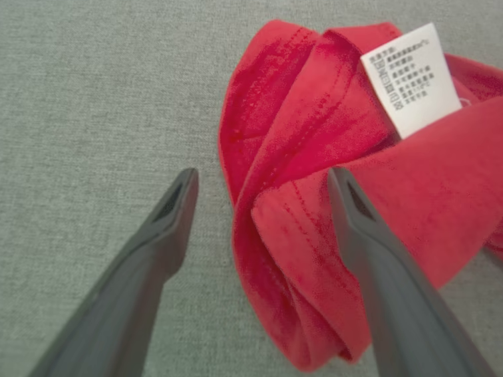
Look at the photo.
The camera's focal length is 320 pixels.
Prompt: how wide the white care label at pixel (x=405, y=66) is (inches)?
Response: 1.1 inches.

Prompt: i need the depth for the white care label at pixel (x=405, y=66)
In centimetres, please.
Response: 11.3 centimetres.

